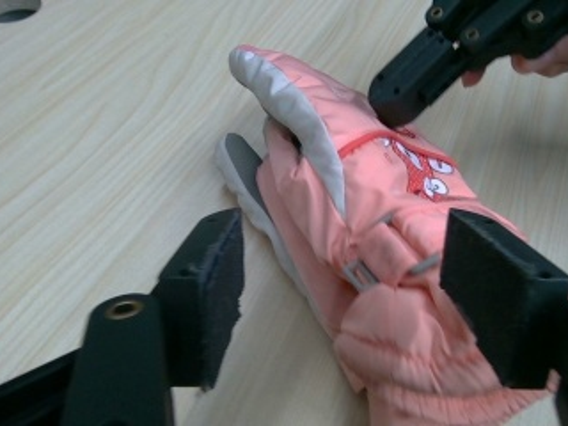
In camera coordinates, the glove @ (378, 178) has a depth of 168 mm.
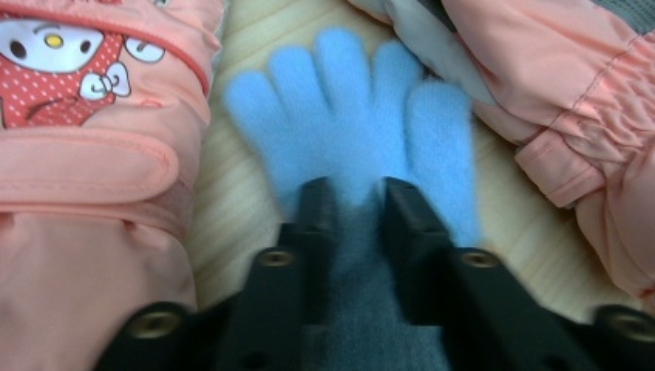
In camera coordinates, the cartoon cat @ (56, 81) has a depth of 98 mm.
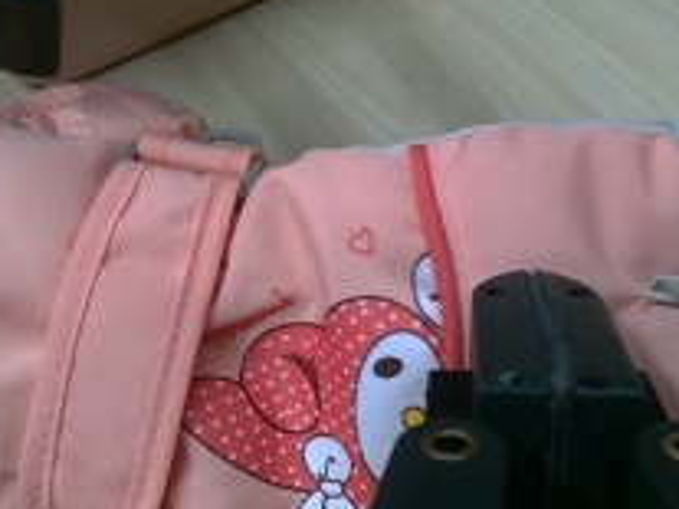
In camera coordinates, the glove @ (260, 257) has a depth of 125 mm.
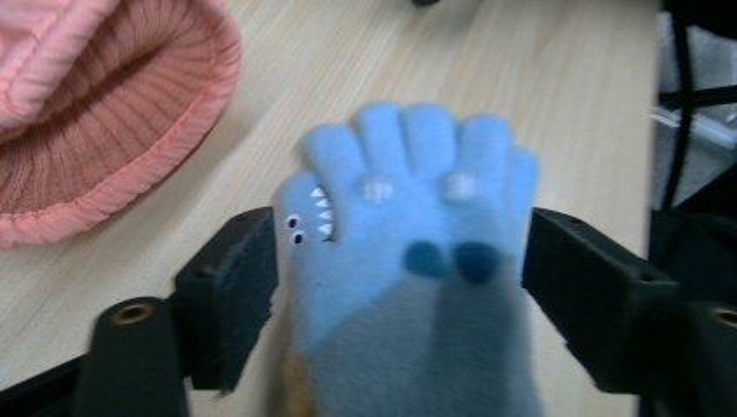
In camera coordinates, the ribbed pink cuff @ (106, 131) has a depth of 110 mm.
